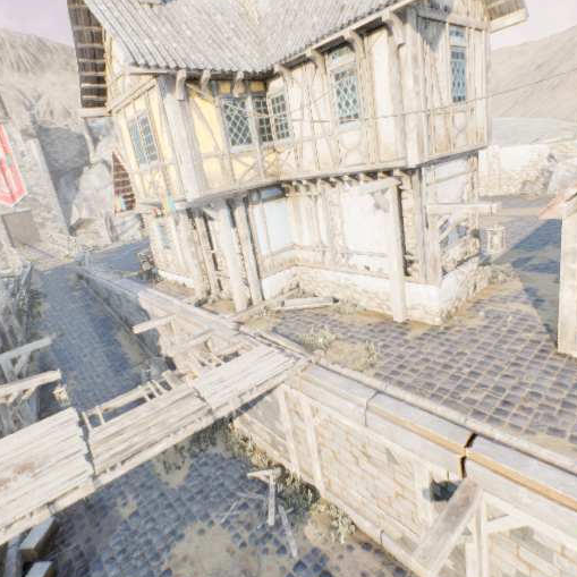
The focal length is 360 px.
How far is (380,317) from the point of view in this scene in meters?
10.1

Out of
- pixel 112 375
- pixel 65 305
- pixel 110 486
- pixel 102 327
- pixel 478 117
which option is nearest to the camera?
pixel 478 117

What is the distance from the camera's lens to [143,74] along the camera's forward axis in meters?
7.76

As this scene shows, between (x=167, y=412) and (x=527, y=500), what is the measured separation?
5.97 m

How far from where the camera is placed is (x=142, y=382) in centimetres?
1540

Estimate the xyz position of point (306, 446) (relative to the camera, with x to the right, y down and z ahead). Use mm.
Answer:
(430, 3764, 9059)

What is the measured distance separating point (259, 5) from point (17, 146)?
42457 millimetres

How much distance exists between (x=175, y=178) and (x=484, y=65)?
28.5 ft

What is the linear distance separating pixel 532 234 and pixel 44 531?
61.6 ft

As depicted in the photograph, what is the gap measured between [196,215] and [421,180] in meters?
7.88

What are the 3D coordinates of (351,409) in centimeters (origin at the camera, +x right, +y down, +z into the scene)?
(119, 226, 705)

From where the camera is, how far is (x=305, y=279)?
1245cm

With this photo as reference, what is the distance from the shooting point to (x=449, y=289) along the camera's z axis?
30.7ft

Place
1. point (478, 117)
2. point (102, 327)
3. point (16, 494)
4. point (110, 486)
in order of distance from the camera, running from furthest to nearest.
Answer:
point (102, 327), point (110, 486), point (478, 117), point (16, 494)

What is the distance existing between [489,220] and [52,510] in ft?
64.9

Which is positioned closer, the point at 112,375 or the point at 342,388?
the point at 342,388

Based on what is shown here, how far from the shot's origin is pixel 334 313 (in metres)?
10.9

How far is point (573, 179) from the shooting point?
68.0 ft

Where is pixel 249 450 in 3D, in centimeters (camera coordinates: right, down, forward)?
(-113, 468, 1093)

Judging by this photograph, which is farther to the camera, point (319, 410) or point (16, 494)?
point (319, 410)

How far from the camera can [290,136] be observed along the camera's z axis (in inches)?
398

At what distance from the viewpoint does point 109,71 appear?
33.5 ft

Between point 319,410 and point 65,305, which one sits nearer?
point 319,410
